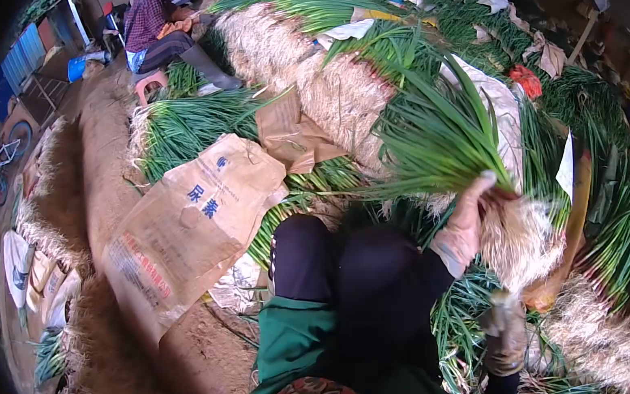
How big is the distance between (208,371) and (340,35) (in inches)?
47.51

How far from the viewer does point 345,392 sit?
18.7 centimetres

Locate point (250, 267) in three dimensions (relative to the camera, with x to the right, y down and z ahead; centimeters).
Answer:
(-23.9, 25.3, 85.7)

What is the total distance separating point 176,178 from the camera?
1005 millimetres

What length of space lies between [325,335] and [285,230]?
21.2 cm

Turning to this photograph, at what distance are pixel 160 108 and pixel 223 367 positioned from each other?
1156mm

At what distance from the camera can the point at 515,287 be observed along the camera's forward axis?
25.9 centimetres

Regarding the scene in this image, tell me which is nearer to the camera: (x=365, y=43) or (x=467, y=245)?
(x=467, y=245)

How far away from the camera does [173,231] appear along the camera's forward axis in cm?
89.1

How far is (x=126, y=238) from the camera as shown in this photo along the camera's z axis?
2.667 ft

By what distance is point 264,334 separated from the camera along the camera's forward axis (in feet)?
1.39

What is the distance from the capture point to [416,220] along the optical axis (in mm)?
662

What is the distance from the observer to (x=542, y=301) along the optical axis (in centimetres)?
42.9

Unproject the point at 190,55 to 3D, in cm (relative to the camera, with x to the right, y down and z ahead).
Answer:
(-70.4, -76.6, 108.1)

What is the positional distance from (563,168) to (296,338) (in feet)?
2.77

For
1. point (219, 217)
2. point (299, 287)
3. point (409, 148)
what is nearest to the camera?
point (299, 287)

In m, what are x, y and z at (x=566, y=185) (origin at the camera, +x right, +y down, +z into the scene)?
(0.721, -0.042, 0.442)

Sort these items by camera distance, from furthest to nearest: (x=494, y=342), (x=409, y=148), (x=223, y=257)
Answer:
1. (x=223, y=257)
2. (x=409, y=148)
3. (x=494, y=342)

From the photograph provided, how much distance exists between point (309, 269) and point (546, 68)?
2282 millimetres

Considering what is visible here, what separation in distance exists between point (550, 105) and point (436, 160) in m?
1.95

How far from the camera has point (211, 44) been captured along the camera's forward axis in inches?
56.11

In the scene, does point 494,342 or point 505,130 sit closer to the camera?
point 494,342
